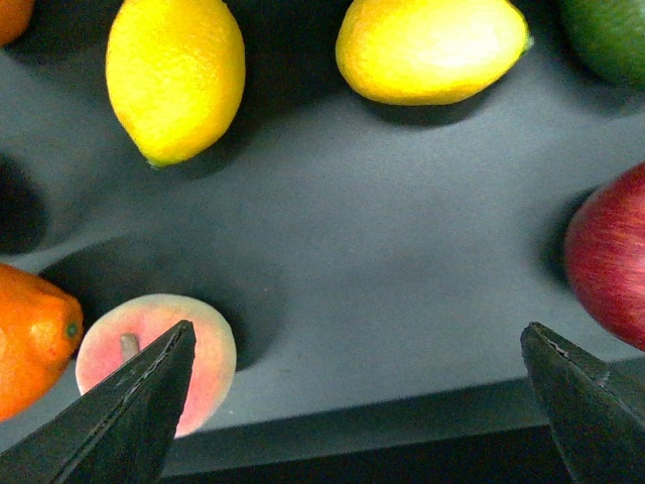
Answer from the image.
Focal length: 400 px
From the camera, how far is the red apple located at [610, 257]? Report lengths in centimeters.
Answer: 14.8
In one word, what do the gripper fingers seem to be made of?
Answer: Plastic
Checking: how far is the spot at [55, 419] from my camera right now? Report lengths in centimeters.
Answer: 6.6
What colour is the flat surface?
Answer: The flat surface is dark grey.
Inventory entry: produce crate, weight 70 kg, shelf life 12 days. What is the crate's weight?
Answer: The crate's weight is 70 kg.
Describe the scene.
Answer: Several colourful, fruit-like items are spread over a dark, flat surface, including two yellow ones near the top. Orange and pink items are at the left, with a green one and a deep red one at the right. Two black, ridged gripper fingers reach in from the bottom corners.
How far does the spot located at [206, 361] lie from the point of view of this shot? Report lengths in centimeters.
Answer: 20.8
